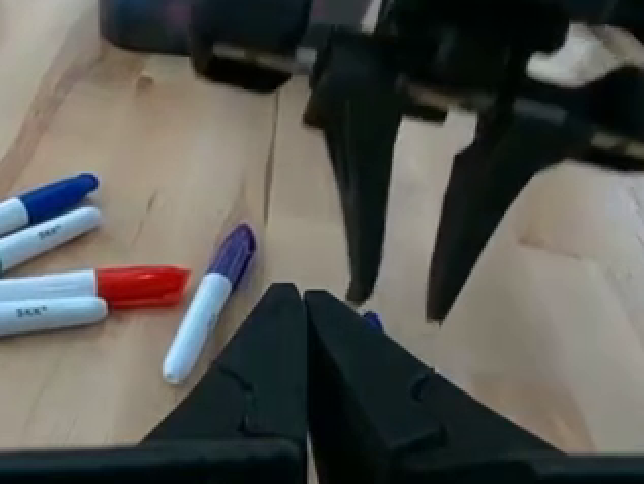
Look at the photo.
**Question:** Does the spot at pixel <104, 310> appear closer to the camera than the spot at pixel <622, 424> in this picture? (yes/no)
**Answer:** yes

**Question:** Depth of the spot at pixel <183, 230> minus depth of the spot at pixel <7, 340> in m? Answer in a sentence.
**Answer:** From the viewpoint, the spot at pixel <183, 230> is farther than the spot at pixel <7, 340> by approximately 0.080 m.

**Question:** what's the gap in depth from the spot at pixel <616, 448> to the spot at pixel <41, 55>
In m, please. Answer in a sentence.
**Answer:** From the camera, the spot at pixel <41, 55> is more distant than the spot at pixel <616, 448> by 0.122 m.

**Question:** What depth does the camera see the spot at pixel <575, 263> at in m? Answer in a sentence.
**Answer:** The spot at pixel <575, 263> lies at roughly 0.390 m from the camera.

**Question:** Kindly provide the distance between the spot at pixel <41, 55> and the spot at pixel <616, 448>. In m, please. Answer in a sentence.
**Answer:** The spot at pixel <616, 448> lies at a distance from the spot at pixel <41, 55> of about 0.391 m.

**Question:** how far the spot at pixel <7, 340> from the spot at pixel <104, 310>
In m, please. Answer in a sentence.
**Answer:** The Euclidean distance from the spot at pixel <7, 340> to the spot at pixel <104, 310> measures 0.038 m.

